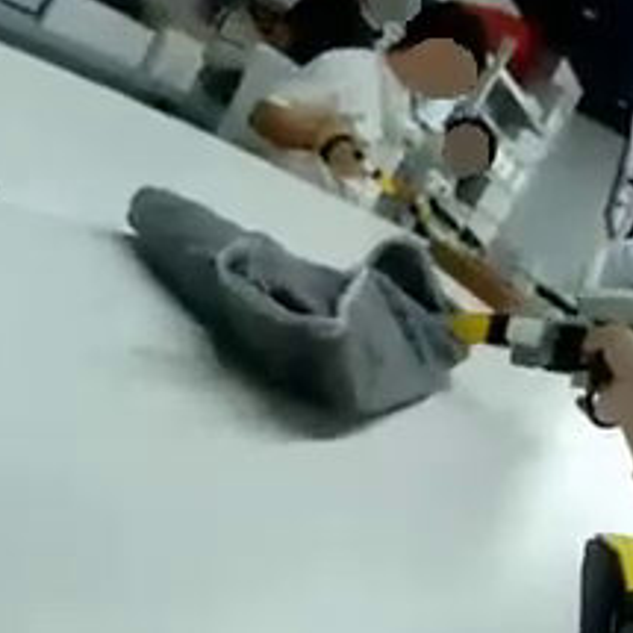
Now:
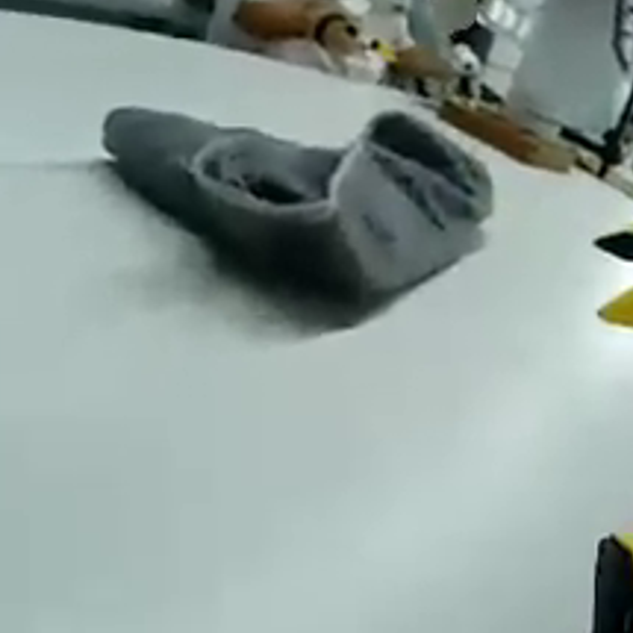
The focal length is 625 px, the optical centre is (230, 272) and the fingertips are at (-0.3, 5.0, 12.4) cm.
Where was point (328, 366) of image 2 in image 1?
[308, 473]
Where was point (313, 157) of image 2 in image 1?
[323, 275]
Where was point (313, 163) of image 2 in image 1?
[324, 281]
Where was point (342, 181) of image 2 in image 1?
[351, 303]
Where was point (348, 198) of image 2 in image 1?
[355, 321]
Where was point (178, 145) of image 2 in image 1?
[201, 236]
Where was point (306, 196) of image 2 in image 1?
[316, 311]
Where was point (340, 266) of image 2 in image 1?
[333, 381]
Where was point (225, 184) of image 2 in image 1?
[247, 283]
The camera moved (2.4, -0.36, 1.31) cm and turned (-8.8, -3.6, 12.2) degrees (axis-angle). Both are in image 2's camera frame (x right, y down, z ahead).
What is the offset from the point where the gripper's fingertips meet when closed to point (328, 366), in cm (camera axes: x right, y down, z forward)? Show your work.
In image 1: (308, 473)
Lens distortion: too large to triangulate
Depth ≈ 25.6 cm
Right of the camera = (x - centre x) × depth / focal length = (328 - 230) × 25.6 / 625 = 4.0 cm
Down from the camera = (y - centre y) × depth / focal length = (366 - 272) × 25.6 / 625 = 3.9 cm
Offset = (right, down, depth) - fingertips = (4.0, 3.9, 25.6) - (-0.3, 5.0, 12.4) = (4.3, -1.1, 13.2) cm
Would the fingertips close on that exact spot? no
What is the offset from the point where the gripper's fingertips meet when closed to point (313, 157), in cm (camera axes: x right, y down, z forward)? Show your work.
In image 1: (323, 275)
Lens distortion: small
Corrected for the turn = (323, 275) rotated by (8.8, 3.6, -12.2) degrees = (353, 154)
Parallax in x = 353 - 313 = 40 px
Pixels from centre = 353 - 230 = 123 px
Depth = (focal length × move right - pixels from centre × move ahead) / parallax = (625 × 2.4 - 123 × 1.31) / 40 = (1500 - 161.13) / 40 = 1338.87 / 40 = 33.5 cm
Right of the camera ≈ 4.6 cm
Down from the camera ≈ -6.3 cm
Offset = (right, down, depth) - fingertips = (4.6, -6.3, 33.5) - (-0.3, 5.0, 12.4) = (4.9, -11.3, 21.1) cm
Would the fingertips close on that exact spot? no
